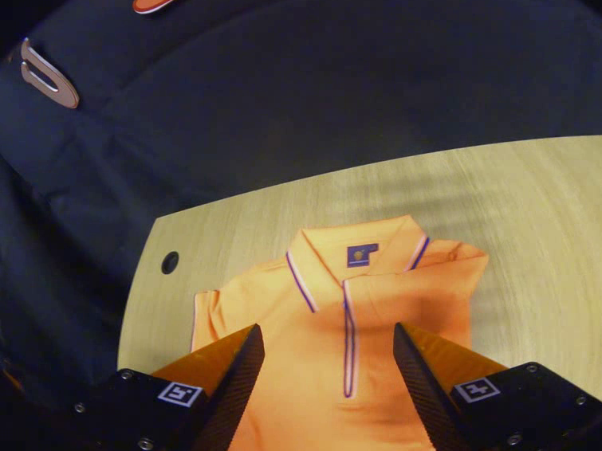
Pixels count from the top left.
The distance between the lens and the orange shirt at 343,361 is 230 mm.
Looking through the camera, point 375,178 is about 380 mm away.
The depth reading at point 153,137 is 339 mm.
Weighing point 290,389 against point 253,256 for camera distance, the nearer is point 290,389.
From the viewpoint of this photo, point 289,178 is 449 mm away.
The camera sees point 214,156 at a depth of 390 mm.
